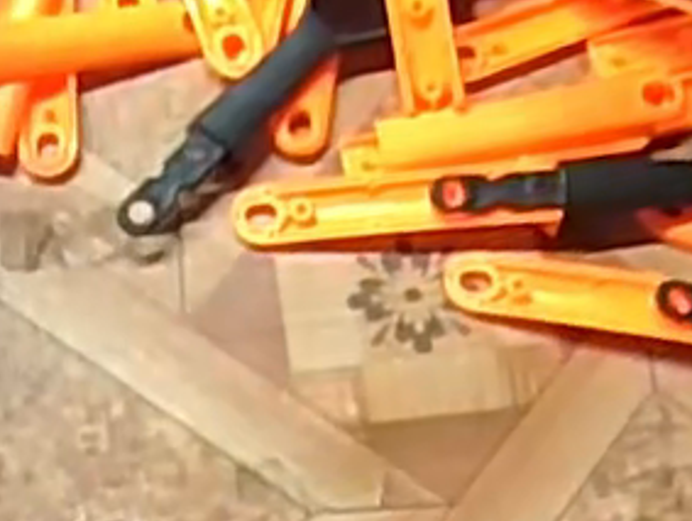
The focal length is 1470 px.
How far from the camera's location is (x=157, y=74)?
1.186 feet

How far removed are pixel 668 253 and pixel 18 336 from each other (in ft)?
0.508

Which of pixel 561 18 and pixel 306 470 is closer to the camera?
pixel 306 470

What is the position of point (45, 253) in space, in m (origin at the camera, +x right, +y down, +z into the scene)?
(-0.070, -0.002, 0.341)

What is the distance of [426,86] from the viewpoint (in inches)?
13.94

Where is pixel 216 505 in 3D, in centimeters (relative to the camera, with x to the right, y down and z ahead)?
(-2.9, 5.4, 32.6)

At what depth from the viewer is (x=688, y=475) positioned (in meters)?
0.343

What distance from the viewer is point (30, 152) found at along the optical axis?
1.138 feet

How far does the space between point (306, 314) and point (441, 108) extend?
60 millimetres

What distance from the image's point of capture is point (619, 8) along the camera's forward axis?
0.376m

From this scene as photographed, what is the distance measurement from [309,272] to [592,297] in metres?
0.065

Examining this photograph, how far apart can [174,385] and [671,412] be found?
113 millimetres

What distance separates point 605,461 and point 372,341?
0.191 feet

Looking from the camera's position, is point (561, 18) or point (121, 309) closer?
point (121, 309)

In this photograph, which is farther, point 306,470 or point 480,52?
point 480,52

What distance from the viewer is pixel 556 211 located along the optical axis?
34.5 cm

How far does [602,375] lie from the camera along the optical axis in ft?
1.138

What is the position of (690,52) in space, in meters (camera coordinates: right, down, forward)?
(0.086, -0.052, 0.374)

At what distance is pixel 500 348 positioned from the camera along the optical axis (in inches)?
13.63

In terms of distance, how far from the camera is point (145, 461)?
328 millimetres
